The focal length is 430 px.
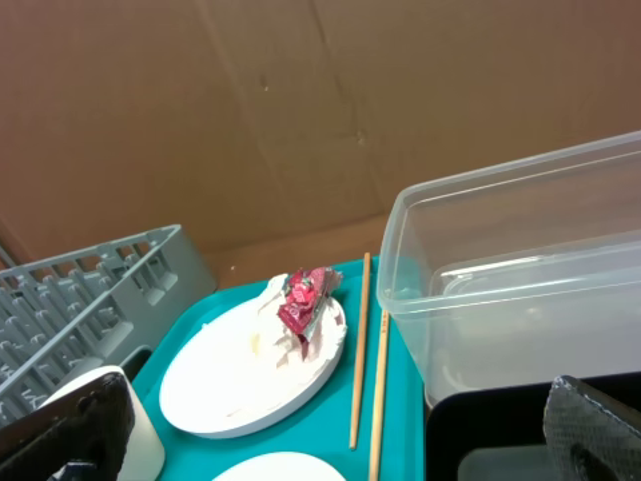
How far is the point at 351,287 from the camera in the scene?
47.4 centimetres

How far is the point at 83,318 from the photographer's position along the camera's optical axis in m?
0.43

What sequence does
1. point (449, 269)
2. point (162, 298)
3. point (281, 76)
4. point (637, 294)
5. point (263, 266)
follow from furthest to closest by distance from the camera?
point (263, 266), point (281, 76), point (162, 298), point (449, 269), point (637, 294)

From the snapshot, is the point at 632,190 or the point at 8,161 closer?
the point at 632,190

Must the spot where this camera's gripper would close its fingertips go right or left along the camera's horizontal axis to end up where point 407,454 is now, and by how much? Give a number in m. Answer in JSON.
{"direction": "right", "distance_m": 0.053}

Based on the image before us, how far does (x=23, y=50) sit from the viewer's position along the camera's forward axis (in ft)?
2.15

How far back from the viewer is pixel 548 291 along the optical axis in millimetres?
233

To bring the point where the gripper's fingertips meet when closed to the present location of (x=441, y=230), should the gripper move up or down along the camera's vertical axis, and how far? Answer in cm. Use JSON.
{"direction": "up", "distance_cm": 4.4}

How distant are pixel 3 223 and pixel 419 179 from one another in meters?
0.82

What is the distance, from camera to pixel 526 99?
49.7 centimetres

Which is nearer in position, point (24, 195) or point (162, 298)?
point (162, 298)

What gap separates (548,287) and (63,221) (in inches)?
33.27

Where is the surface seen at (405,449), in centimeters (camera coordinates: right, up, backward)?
(5.6, -13.7, -28.1)

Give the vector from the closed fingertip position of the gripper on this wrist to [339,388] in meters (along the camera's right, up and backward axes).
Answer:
(0.013, -0.086, -0.259)

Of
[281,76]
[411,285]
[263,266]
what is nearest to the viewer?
[411,285]

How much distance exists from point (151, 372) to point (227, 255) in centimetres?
27.7

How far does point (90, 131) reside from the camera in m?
0.70

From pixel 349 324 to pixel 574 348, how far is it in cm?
21.1

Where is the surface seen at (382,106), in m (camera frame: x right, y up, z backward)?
(0.080, 0.171, -0.548)

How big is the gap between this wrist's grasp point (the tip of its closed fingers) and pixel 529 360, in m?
0.21

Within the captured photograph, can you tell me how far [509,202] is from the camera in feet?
1.26

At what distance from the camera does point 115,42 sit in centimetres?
60.7

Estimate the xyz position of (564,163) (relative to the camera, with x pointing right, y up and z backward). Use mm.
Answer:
(207, 65, -358)

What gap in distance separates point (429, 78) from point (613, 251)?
0.927 feet

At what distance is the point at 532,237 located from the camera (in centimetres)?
39.7

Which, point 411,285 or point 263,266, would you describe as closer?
point 411,285

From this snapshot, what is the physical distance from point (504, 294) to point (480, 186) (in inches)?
6.62
